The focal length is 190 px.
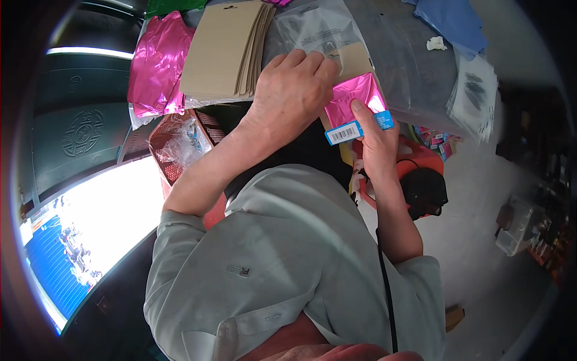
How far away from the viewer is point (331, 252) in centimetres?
24.8

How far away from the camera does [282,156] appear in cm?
49.9

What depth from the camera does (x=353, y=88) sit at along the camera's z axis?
0.251m

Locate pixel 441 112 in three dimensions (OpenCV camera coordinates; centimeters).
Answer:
(28.7, -14.2, 26.8)

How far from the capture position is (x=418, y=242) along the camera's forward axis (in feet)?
1.075

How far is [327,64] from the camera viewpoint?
19.1cm

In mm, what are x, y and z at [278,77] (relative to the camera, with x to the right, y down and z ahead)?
(-24, -121, 187)

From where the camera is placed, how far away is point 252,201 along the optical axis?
1.262 feet

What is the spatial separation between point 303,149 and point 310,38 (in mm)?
306

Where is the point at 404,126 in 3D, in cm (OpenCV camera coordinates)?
(70.1, -37.7, 104.2)

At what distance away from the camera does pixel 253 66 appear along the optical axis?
0.813ft

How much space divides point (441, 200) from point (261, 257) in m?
0.807

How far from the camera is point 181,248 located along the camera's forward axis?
0.231 meters

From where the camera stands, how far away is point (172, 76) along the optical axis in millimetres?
260

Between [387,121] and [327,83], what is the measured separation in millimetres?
121

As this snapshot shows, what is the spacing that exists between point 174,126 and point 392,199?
1.118 meters
